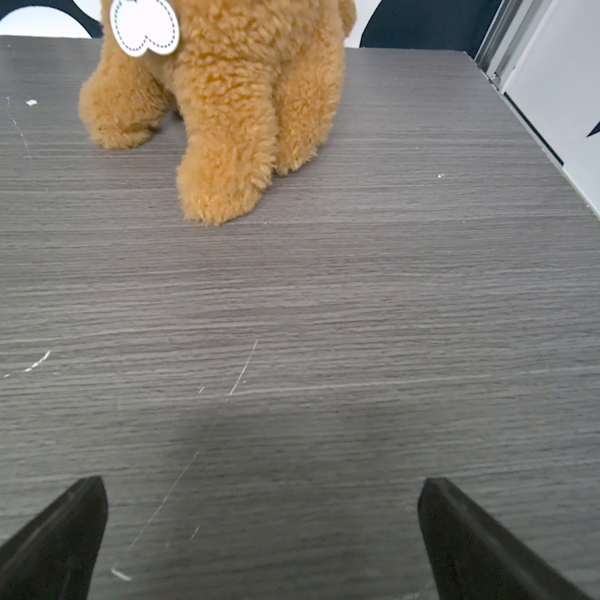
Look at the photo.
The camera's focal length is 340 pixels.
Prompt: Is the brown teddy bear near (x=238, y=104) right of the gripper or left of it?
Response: left

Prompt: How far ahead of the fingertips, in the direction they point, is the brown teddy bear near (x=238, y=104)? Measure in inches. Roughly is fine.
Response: 5

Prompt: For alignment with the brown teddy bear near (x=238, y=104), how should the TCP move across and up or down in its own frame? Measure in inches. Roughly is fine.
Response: left: 1 and up: 4

